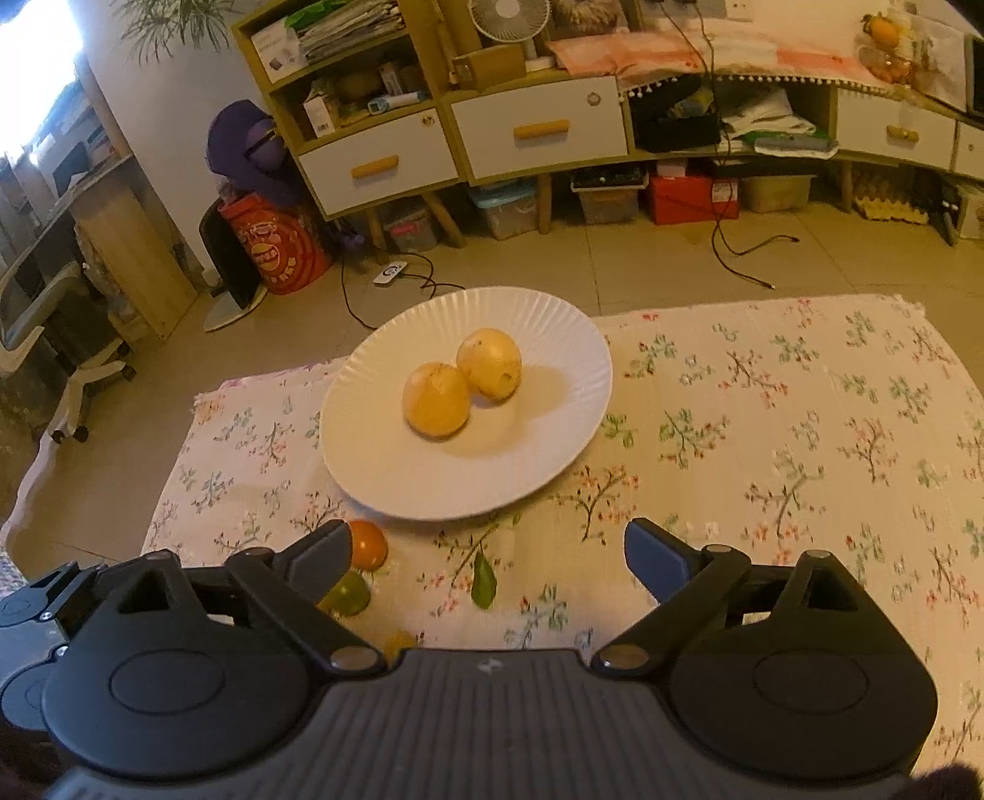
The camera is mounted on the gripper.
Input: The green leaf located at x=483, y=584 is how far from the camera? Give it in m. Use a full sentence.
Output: Along the camera's viewing axis, the green leaf located at x=483, y=584 is 0.259 meters out.
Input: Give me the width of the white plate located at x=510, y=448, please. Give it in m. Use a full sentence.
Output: In reality, the white plate located at x=510, y=448 is 0.207 meters wide.
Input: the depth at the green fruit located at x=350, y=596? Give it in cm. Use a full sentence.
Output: The depth of the green fruit located at x=350, y=596 is 25.8 centimeters.
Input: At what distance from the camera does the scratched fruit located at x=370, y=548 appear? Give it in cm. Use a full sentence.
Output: The scratched fruit located at x=370, y=548 sits 27.6 centimeters from the camera.
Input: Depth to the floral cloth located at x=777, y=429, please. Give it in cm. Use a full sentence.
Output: Looking through the camera, the floral cloth located at x=777, y=429 is about 26.2 centimeters away.
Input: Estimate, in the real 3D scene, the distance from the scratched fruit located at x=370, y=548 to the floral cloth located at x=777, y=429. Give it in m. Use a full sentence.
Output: A string stretched from the scratched fruit located at x=370, y=548 to the floral cloth located at x=777, y=429 would measure 0.278 meters.
